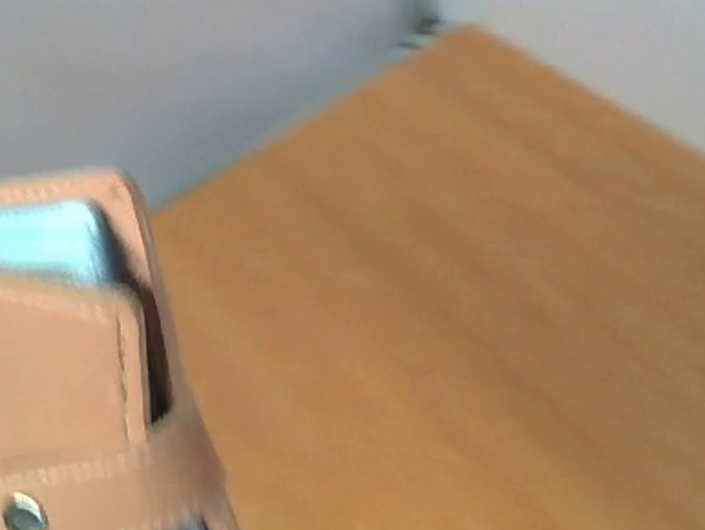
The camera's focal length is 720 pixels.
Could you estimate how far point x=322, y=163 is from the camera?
Roughly 70.2 cm

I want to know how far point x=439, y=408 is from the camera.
Roughly 52.1 cm

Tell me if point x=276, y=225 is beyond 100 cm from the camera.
No

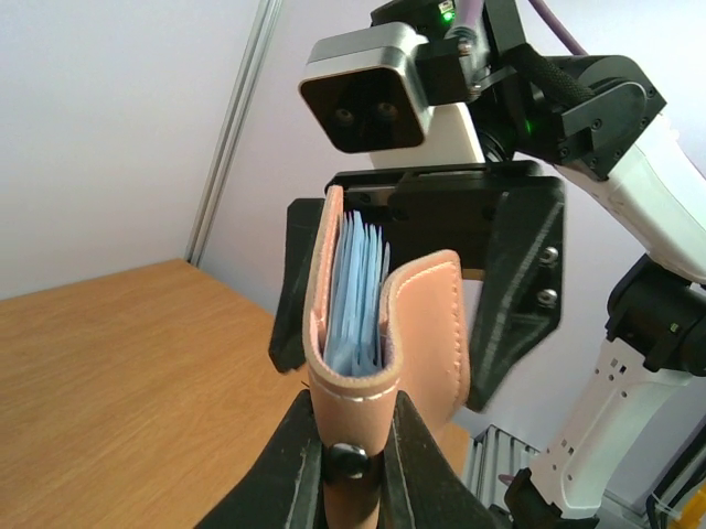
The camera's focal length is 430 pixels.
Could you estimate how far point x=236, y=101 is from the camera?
Roughly 86.5 cm

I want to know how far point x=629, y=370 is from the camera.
Roughly 40.3 cm

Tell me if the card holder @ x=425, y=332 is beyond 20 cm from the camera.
No

